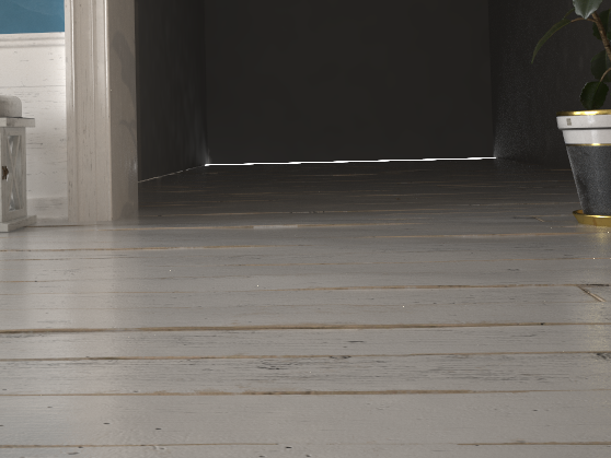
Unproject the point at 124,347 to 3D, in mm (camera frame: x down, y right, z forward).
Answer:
(141, -219, 1193)

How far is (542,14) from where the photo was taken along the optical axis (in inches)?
262

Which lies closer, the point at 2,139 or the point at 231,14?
the point at 2,139

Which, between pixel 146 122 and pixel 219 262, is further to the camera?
pixel 146 122

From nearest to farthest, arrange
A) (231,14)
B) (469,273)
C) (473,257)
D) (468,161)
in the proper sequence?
(469,273), (473,257), (468,161), (231,14)

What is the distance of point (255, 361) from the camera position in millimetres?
1113

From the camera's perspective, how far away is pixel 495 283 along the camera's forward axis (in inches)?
63.3

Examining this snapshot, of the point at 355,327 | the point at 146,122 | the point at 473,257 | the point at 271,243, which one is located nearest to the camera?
the point at 355,327

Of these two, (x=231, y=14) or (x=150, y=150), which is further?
(x=231, y=14)

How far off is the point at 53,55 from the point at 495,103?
6.25 meters

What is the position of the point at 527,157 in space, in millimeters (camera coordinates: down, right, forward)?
(-546, 1687, 7448)

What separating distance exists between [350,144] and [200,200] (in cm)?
523

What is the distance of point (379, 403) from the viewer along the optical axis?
0.94 metres

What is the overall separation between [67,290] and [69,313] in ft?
0.81

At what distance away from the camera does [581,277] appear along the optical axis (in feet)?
5.46

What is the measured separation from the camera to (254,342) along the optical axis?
1.21m

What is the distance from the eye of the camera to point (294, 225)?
270 centimetres

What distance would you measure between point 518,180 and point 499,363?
3.81 meters

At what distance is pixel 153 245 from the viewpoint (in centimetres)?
229

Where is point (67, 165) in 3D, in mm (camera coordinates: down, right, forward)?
(-194, -737, 2974)

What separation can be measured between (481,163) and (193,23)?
2.69 metres

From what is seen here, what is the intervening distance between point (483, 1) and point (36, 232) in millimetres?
6913

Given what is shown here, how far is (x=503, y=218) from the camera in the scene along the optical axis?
280 centimetres
